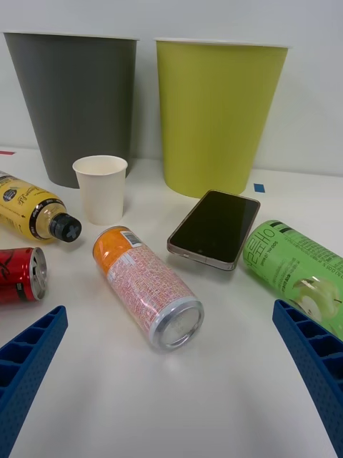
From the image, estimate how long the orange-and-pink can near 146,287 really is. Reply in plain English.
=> Looks like 138mm.
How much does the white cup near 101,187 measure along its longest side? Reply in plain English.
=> Looks like 99mm.
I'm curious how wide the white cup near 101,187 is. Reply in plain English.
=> roughly 59mm
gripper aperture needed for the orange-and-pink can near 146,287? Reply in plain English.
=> Something like 53mm.
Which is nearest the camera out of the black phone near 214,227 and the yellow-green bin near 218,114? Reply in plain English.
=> The black phone, I think.
